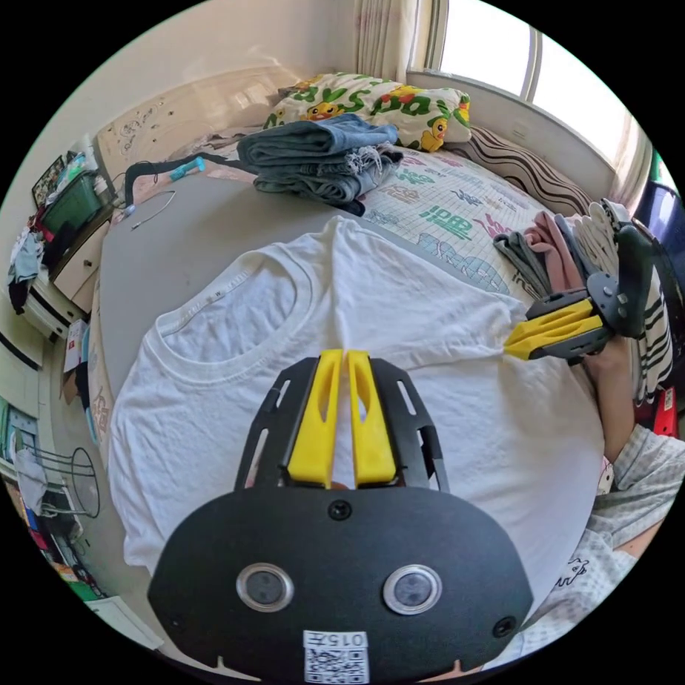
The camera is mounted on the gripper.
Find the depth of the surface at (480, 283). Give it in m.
0.248 metres
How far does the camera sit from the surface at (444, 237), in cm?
29.4 centimetres
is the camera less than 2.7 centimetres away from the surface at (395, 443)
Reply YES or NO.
NO
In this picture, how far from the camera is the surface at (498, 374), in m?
0.184 metres
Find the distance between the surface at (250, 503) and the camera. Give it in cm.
4.5 centimetres
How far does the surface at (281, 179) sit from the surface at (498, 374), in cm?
47.8 centimetres
